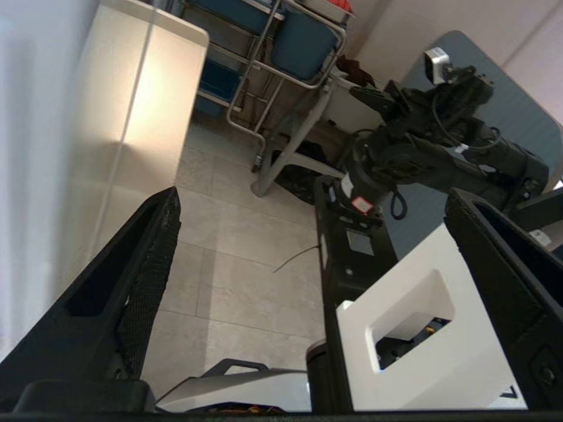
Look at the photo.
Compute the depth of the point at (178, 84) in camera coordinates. About 2.3 feet
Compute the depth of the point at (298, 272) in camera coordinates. About 6.4 feet
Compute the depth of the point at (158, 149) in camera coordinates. About 1.8 feet
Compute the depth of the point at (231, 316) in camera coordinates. About 5.4 feet
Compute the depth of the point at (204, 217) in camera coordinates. About 6.3 feet
